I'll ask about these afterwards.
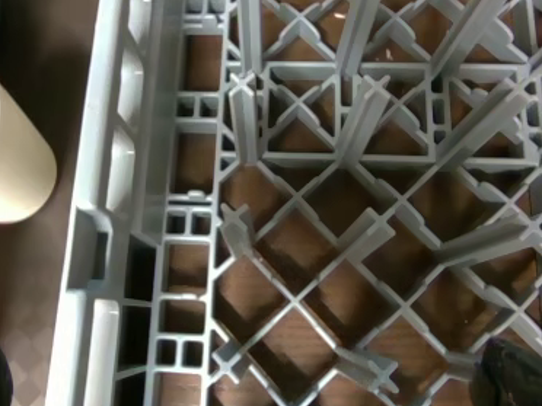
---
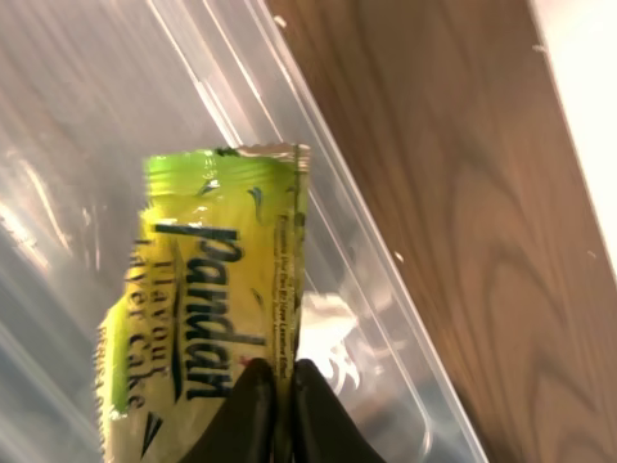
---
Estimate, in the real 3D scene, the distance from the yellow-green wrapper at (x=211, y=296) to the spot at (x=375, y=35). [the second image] About 8.6 in.
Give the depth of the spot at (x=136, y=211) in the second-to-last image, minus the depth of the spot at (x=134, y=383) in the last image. 4.7 in.
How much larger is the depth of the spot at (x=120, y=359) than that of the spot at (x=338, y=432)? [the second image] About 1.1 in.
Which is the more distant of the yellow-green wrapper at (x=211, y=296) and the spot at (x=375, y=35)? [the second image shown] The spot at (x=375, y=35).
